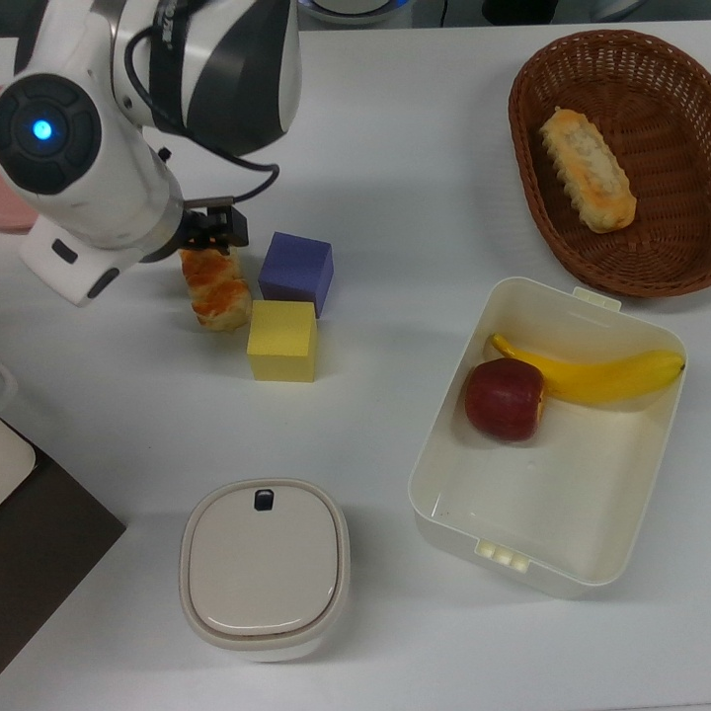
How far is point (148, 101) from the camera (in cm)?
58.2
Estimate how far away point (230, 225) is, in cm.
78.0
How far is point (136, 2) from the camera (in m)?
0.568
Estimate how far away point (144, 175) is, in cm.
59.3
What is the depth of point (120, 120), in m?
0.557
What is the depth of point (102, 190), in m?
0.551
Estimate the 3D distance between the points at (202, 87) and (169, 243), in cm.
19.0
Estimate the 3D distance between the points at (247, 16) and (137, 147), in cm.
11.2
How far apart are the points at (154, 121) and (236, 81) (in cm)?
7.5
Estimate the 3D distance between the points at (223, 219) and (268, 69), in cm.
22.4
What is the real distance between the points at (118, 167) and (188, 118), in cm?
6.5
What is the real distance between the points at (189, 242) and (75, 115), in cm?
27.1
